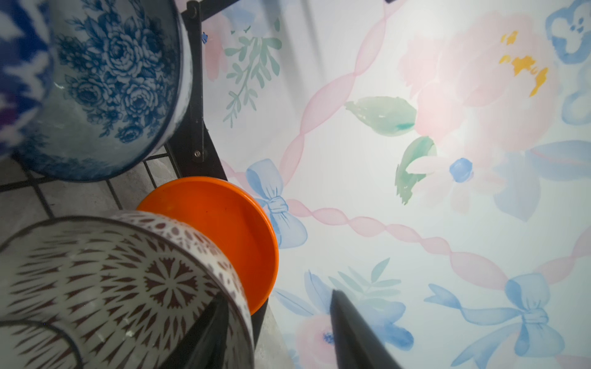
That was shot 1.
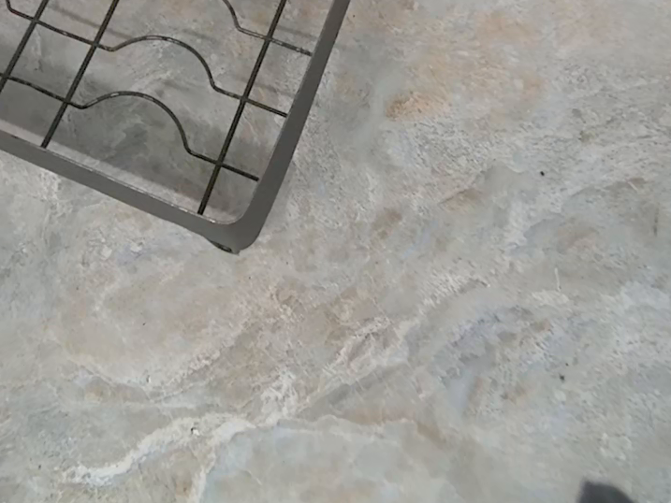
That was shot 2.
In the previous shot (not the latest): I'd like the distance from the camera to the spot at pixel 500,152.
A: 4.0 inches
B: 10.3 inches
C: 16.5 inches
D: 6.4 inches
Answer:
B
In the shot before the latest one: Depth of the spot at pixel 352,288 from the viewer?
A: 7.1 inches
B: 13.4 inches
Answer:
B
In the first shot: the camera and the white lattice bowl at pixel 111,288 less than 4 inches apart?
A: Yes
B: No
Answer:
B
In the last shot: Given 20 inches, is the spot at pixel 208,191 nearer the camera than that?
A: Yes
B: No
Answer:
A
